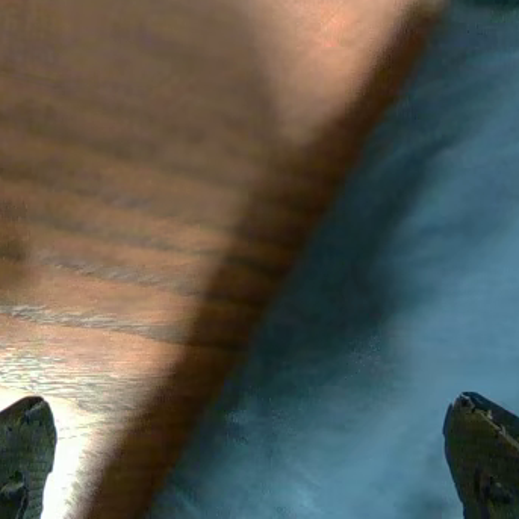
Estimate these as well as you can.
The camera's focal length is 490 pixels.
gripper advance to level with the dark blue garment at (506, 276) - 6.6 cm
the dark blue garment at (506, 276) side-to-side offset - 8.3 cm right
